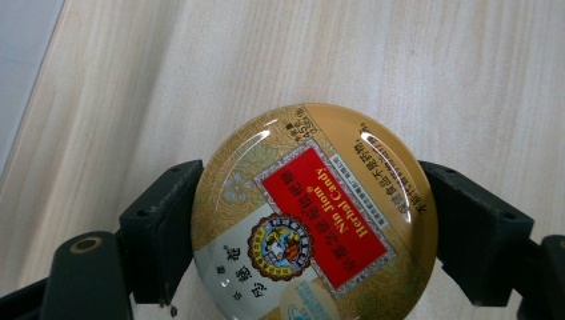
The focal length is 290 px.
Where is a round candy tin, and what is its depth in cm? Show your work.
Position in the image: (315, 223)
Edges: (193, 211), (435, 211)
Size in pixels = 435 - 193 = 242 px
True size ≈ 6.5 cm
Distance = focal length · true size / size in pixels = 290 · 6.5 / 242 = 7.8 cm
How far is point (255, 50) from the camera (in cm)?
11.7
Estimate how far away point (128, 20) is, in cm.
11.7
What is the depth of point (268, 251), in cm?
7.4
